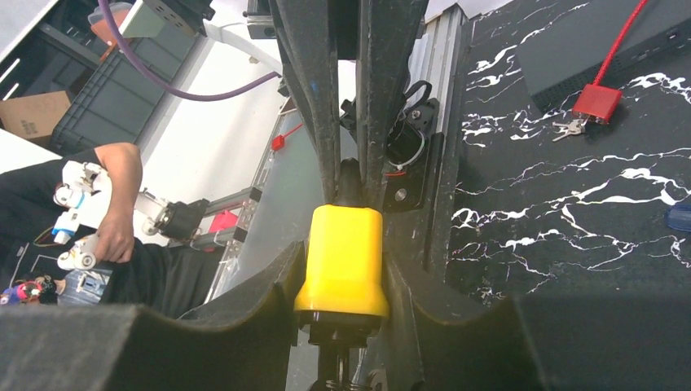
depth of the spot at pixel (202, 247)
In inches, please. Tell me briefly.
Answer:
Measured from the camera, the spot at pixel (202, 247) is 39 inches away.
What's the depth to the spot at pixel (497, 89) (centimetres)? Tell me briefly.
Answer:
The z-distance from the camera to the spot at pixel (497, 89) is 49 centimetres.
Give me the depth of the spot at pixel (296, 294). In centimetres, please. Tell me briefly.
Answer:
The estimated depth of the spot at pixel (296, 294) from the camera is 11 centimetres.
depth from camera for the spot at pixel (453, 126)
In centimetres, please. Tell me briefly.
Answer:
The camera sees the spot at pixel (453, 126) at a depth of 51 centimetres.
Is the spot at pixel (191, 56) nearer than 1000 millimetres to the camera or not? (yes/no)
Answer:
no
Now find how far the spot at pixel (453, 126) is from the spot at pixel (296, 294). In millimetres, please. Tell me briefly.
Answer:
The distance from the spot at pixel (296, 294) to the spot at pixel (453, 126) is 460 millimetres.
